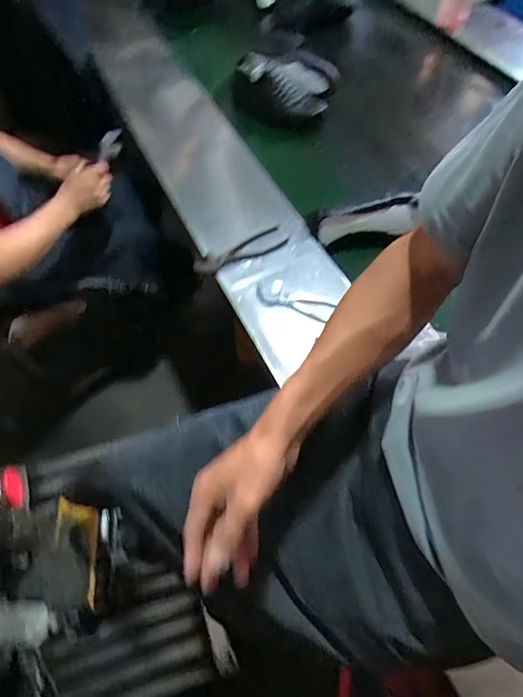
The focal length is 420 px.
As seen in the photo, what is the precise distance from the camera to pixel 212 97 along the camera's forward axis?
5.952ft

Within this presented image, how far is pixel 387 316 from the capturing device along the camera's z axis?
435 mm

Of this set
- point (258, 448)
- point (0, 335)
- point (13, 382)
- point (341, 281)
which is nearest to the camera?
point (258, 448)

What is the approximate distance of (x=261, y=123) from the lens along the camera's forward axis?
1.152 metres

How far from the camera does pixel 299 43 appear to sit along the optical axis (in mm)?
1401

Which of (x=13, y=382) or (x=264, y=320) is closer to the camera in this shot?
(x=264, y=320)

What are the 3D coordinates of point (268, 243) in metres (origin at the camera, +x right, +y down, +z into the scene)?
(0.014, -0.218, 0.885)

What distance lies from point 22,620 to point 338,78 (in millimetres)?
1650

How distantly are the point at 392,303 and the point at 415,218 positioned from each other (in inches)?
20.66

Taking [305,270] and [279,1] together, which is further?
[279,1]

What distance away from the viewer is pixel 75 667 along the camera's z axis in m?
0.899

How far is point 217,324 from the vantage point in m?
1.531

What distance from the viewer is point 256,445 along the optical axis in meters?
0.400

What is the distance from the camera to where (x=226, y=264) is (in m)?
0.866

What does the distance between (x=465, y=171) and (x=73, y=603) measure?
1.064 m

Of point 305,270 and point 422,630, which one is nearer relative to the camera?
point 422,630

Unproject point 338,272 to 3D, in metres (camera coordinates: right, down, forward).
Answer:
(0.151, -0.150, 0.837)

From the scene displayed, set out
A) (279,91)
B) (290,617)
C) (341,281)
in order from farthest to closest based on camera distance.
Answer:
(279,91) → (341,281) → (290,617)

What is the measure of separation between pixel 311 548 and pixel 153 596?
647mm

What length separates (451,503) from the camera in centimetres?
37.0

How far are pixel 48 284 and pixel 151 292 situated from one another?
0.904 ft

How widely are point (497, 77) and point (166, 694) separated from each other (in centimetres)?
219.1

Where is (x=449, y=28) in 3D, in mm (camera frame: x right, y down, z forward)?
(626, -1064, 1415)
